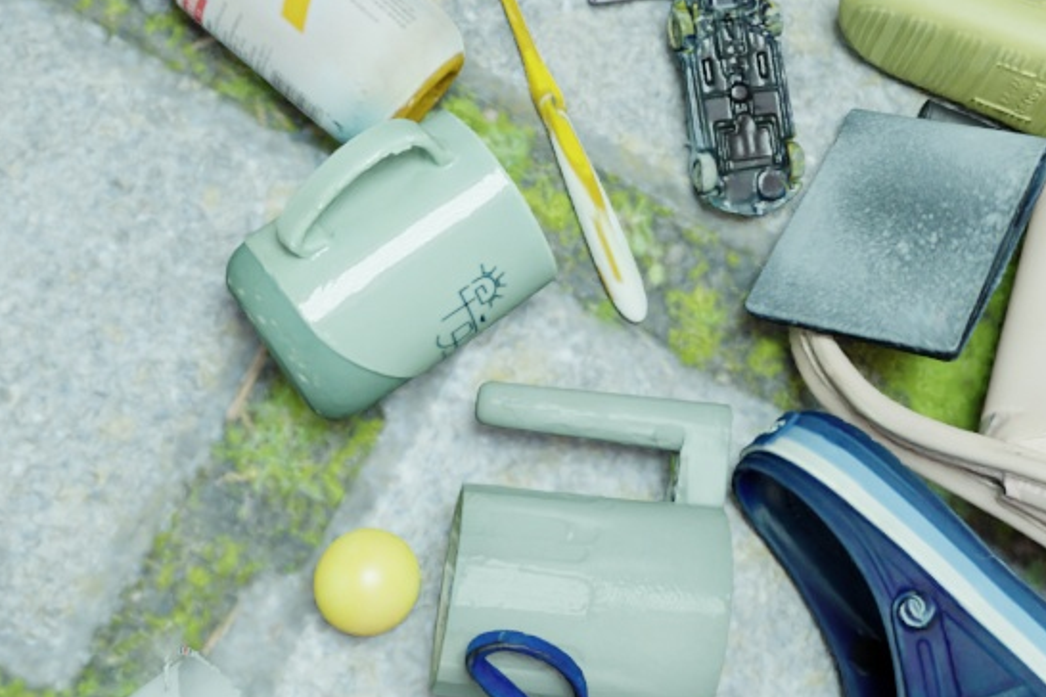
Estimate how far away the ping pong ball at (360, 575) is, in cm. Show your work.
Edge pixels: (364, 527), (364, 637)
True size ~ 4.2 cm
Apparent size = 637 - 527 = 110 px
Focal length ~ 1760 px
Distance = focal length * true size / apparent size = 1760 * 4.2 / 110 = 67.2 cm
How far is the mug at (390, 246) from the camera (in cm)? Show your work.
Edge pixels: (265, 346), (507, 173)
True size ~ 11.4 cm
Apparent size = sqrt((507 - 265)**2 + (346 - 173)**2) = 297 px
Distance = focal length * true size / apparent size = 1760 * 11.4 / 297 = 67.6 cm
